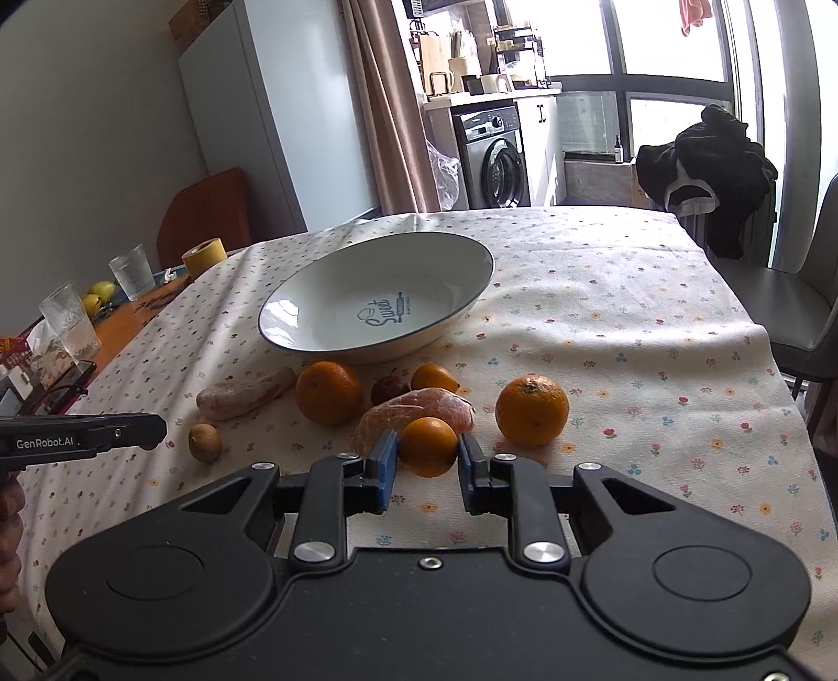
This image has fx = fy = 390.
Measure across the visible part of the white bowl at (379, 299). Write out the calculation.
Actual size ≈ 19.1 cm
Edge pixels: (261, 334), (493, 266)
Size in pixels = sqrt((493 - 261)^2 + (334 - 266)^2) = 242 px
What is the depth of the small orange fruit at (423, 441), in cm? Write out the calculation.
Actual size ≈ 2.1 cm
Edge pixels: (407, 425), (449, 467)
Size in pixels = sqrt((449 - 407)^2 + (467 - 425)^2) = 59 px
Depth = focal length * actual size / size in pixels = 390 * 2.1 / 59 = 13.9 cm
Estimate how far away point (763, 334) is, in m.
0.21
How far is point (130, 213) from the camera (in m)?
1.02
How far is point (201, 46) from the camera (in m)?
0.84
